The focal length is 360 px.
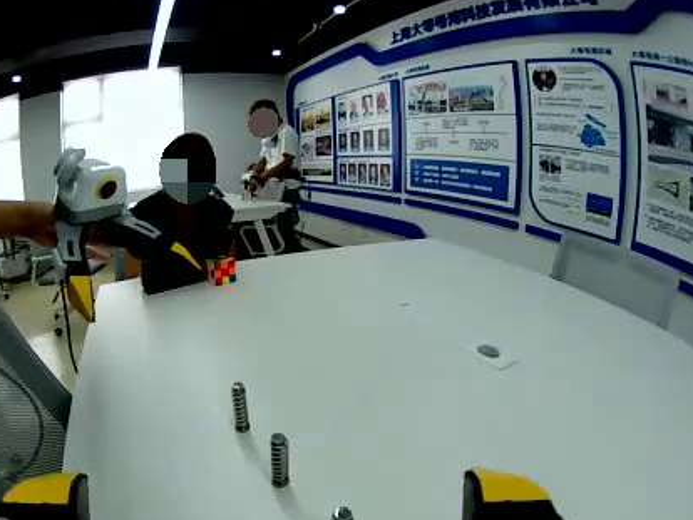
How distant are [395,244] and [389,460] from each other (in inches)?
38.55

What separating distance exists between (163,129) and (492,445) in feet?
16.010

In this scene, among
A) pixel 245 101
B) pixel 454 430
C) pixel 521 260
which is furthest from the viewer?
pixel 245 101

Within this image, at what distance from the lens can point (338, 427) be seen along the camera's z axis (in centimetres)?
34.5

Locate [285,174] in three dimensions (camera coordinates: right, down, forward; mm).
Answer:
(-485, -718, 2861)

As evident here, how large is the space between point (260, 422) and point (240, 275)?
550 millimetres

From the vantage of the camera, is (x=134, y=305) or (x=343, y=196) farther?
(x=343, y=196)

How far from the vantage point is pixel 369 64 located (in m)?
3.166

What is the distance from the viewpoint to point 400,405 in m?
0.387

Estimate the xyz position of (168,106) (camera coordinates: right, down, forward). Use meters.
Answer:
(-2.233, -2.158, 3.977)

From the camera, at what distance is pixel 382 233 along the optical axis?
350.1 centimetres

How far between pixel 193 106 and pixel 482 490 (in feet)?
16.553

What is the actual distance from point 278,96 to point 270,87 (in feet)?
0.587

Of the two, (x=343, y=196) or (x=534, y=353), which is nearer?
(x=534, y=353)

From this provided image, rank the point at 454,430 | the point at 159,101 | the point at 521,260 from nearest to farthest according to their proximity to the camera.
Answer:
the point at 454,430 → the point at 521,260 → the point at 159,101

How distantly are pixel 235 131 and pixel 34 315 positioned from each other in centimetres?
346.7

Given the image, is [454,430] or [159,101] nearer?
[454,430]

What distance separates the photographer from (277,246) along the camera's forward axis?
8.928ft

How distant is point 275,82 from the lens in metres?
4.701

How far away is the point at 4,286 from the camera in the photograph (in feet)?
9.197

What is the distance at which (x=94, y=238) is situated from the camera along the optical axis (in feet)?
1.091

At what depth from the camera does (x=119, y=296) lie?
68.7cm

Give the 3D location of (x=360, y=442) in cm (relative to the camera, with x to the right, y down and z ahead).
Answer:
(2.0, 18.2, 32.4)
